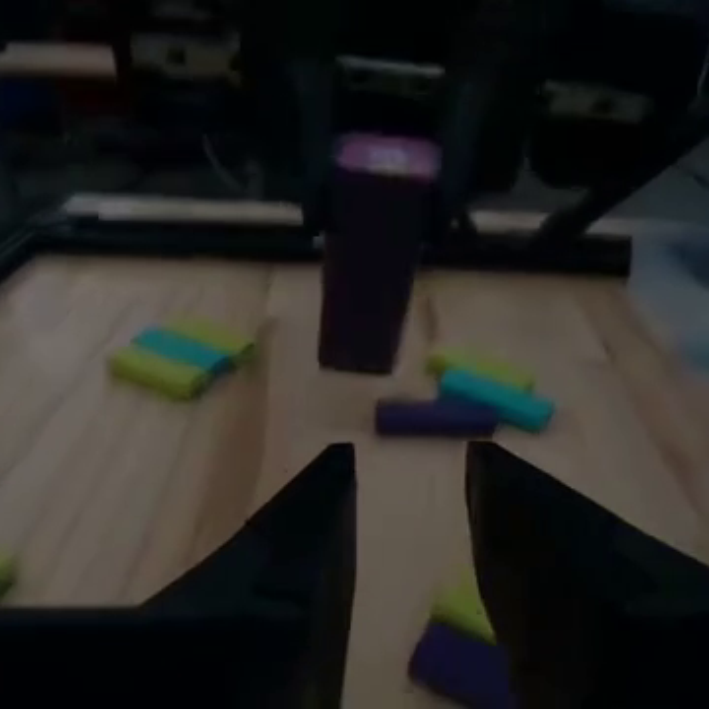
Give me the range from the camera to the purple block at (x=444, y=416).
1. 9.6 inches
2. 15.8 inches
2
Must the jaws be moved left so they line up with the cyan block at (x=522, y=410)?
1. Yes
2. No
2
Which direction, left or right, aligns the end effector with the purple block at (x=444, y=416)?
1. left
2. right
2
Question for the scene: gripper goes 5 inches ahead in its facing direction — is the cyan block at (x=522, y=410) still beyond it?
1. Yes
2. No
1
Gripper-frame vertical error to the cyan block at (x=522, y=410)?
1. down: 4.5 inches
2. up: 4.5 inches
1
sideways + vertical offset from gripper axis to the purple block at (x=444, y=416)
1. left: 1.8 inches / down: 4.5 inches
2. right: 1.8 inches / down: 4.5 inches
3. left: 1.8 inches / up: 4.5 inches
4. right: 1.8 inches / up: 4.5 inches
2
